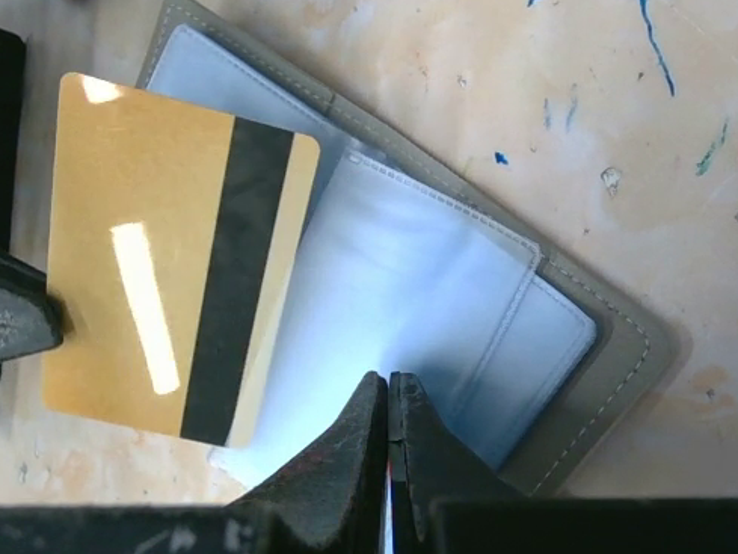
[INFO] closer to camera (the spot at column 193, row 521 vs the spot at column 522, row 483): the spot at column 193, row 521
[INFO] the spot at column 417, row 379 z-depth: 140mm
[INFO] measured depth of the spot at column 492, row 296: 139mm
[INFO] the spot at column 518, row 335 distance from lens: 136mm
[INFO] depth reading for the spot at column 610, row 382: 128mm
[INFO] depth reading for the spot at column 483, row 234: 141mm
